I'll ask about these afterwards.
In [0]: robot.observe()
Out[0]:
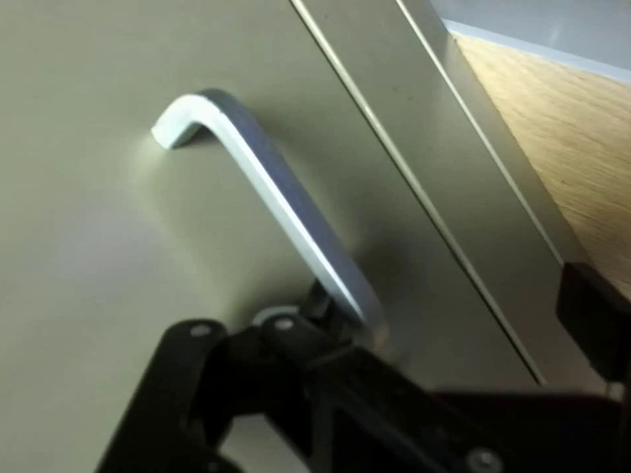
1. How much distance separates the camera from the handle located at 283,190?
The camera is 13.6 cm from the handle located at 283,190.
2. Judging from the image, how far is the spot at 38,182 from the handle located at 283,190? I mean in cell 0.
Straight line: 6.3 cm.
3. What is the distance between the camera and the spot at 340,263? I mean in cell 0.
Estimated at 13.6 cm.
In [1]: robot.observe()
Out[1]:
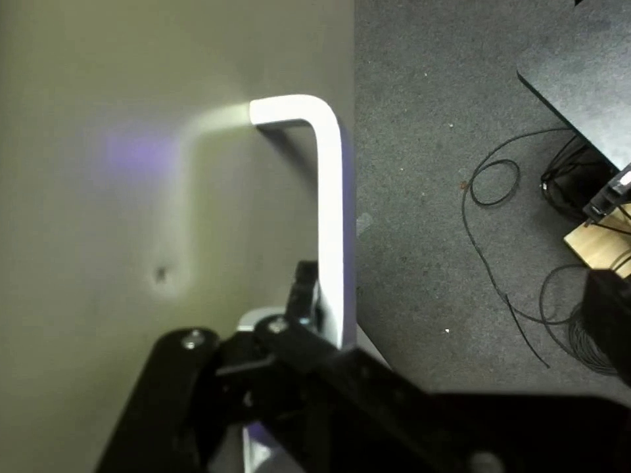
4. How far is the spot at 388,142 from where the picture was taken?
Estimated at 129.7 cm.
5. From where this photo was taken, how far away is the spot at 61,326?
12.5 cm.
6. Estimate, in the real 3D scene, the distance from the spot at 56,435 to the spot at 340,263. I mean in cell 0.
Roughly 7.9 cm in a straight line.
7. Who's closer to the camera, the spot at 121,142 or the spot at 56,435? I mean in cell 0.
The closer one is the spot at 56,435.
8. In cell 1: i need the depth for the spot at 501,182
Close to 116.3 cm.
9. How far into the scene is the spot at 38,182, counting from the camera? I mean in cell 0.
13.2 cm, roughly.
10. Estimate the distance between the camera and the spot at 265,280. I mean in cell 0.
Close to 16.1 cm.
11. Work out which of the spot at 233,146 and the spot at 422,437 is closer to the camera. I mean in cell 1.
That would be the spot at 422,437.
